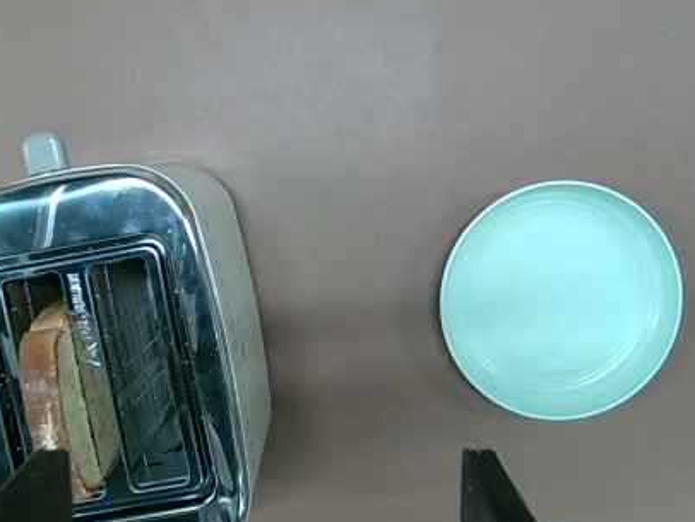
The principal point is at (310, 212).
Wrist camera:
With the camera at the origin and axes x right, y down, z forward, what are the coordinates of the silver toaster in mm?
(-122, 94, 401)
